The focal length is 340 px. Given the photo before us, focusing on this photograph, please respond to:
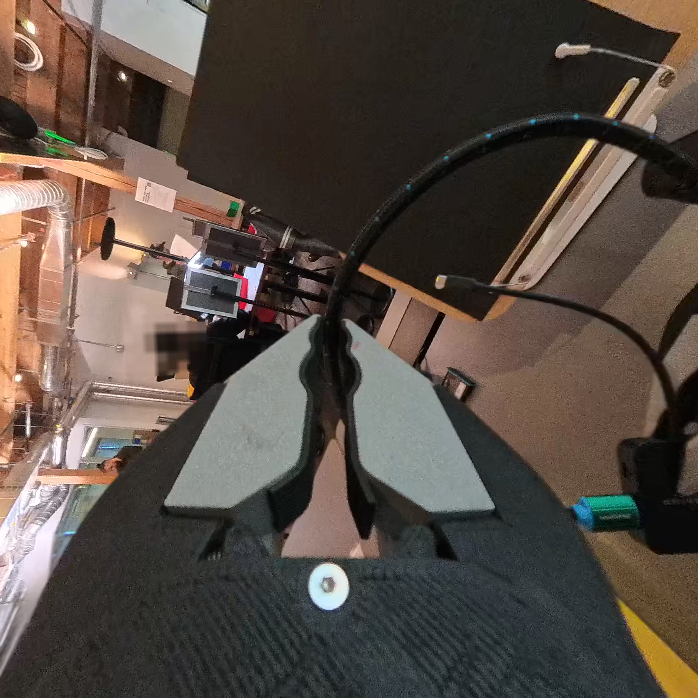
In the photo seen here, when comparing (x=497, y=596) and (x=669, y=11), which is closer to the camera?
(x=497, y=596)

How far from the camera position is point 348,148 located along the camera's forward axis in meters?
0.389

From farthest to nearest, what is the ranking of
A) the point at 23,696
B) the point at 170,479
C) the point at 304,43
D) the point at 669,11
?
the point at 304,43 > the point at 669,11 > the point at 170,479 > the point at 23,696

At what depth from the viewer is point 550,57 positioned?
32.6 centimetres

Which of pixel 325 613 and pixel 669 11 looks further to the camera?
pixel 669 11

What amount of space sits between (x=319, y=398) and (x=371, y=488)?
8.032 ft

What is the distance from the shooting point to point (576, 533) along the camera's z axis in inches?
2.46

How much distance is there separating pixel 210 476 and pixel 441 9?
0.451 metres

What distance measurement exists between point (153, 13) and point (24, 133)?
10.252 feet

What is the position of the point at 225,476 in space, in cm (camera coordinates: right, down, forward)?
(-2.6, 2.7, 6.9)

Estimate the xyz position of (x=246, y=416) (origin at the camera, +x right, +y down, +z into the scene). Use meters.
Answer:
(-0.026, 0.017, 0.083)

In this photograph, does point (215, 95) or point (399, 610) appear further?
point (215, 95)

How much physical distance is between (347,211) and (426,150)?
0.346ft

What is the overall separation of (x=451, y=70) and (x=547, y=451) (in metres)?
0.430

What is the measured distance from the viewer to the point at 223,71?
1.313ft

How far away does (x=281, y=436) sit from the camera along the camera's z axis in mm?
78

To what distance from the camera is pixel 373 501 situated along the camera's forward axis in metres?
0.071

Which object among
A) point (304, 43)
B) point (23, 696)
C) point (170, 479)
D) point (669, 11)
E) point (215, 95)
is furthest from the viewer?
point (215, 95)

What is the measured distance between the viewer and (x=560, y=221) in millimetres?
359

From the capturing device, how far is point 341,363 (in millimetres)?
133

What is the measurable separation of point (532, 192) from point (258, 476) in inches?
16.16

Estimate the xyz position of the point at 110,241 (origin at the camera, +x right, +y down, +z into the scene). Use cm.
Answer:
(-228.8, -101.2, 309.7)

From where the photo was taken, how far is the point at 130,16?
186.90 inches
